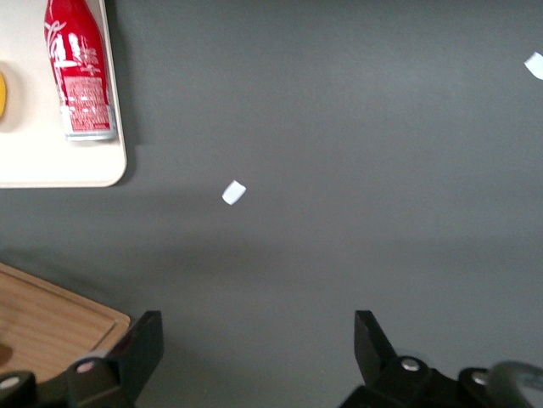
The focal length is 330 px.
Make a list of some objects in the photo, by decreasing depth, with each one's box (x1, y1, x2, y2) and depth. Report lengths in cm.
small white paper piece: [222, 180, 247, 205]; 40.9 cm
white tray: [0, 0, 126, 188]; 40.6 cm
wooden cutting board: [0, 264, 130, 382]; 38.4 cm
red coca-cola bottle: [44, 0, 116, 140]; 33.2 cm

